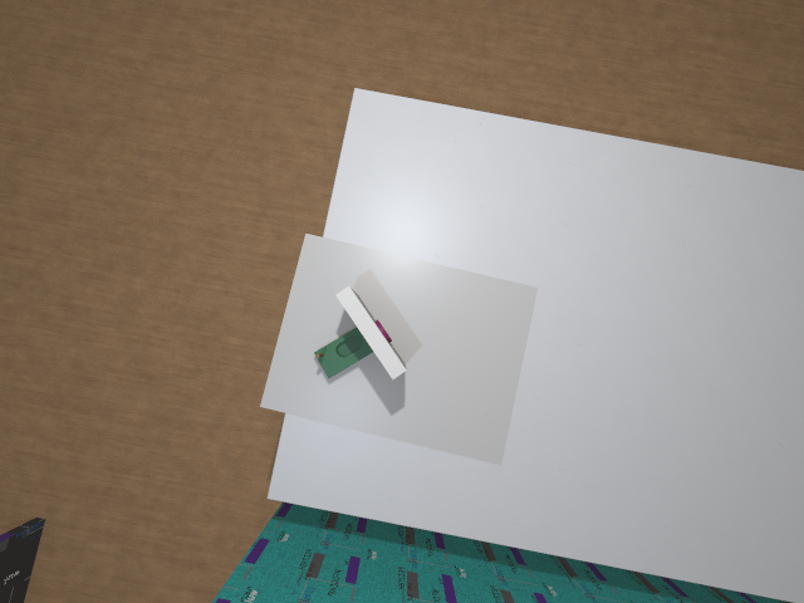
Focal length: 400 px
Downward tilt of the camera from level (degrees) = 85
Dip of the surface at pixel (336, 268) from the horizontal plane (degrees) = 0
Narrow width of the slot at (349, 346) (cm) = 3.3
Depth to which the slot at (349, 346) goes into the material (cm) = 1.5
